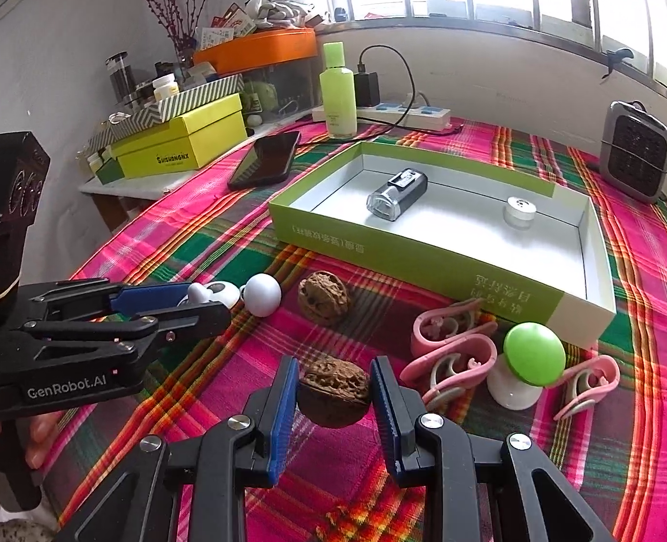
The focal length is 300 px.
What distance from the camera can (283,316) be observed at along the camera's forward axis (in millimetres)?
180

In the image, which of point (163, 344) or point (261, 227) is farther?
point (261, 227)

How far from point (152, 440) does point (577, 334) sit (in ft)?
0.656

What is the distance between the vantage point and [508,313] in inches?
5.88

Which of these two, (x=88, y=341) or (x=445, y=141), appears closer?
(x=88, y=341)

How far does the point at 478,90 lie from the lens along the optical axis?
48.8 centimetres

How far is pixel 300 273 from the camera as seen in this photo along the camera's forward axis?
207 mm

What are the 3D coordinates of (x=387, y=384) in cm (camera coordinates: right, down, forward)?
(1.8, 3.8, 9.4)

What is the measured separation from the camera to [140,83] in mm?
749

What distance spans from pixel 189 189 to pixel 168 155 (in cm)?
13.5

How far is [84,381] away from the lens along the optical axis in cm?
6.9

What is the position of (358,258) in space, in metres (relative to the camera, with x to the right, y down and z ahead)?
(0.017, -0.009, 0.196)

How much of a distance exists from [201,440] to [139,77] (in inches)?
48.50

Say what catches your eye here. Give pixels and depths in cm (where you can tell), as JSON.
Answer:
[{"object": "walnut", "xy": [333, 392], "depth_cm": 10.3}, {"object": "small black-and-clear gadget", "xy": [396, 201]}, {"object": "little white round cap", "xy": [519, 211], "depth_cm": 20.2}, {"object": "green box", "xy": [406, 252], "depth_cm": 16.8}, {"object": "plaid tablecloth", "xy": [647, 402]}]

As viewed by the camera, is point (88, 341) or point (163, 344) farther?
point (163, 344)

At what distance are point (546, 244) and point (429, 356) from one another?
0.517 ft

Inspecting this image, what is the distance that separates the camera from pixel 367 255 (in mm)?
189

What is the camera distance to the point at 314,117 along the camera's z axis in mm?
529
